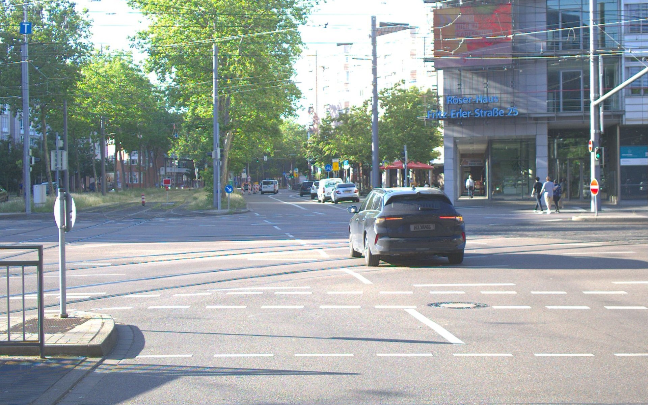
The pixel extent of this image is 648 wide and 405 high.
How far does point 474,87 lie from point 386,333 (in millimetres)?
53539

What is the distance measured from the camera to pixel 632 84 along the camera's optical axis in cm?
6162

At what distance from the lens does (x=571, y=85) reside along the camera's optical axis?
62.4 m

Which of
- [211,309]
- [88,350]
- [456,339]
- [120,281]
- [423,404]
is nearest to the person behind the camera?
[423,404]

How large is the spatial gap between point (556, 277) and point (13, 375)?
11137 mm

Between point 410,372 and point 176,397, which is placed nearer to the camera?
point 176,397

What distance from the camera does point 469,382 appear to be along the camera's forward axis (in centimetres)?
902

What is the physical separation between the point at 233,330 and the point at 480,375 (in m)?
3.47

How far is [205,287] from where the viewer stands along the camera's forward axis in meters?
17.4

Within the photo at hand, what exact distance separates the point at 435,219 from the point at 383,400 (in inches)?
469

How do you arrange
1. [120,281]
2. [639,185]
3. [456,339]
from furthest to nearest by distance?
[639,185], [120,281], [456,339]

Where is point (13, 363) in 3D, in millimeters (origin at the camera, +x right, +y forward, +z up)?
(-2633, 9866, -1401)

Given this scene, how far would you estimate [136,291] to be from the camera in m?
17.0

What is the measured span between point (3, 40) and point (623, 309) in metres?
63.4

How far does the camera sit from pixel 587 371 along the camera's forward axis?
949 cm

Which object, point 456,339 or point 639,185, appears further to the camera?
point 639,185

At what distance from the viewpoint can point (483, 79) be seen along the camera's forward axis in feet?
210

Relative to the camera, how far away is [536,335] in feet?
38.5

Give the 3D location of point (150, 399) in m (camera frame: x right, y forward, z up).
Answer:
(-1.23, 8.31, -1.43)

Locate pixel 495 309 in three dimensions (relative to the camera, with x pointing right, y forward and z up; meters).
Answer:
(2.12, 14.15, -1.35)

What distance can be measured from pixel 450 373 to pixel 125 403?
2740mm

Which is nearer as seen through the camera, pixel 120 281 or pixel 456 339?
pixel 456 339

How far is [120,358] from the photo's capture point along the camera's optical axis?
10.3 metres
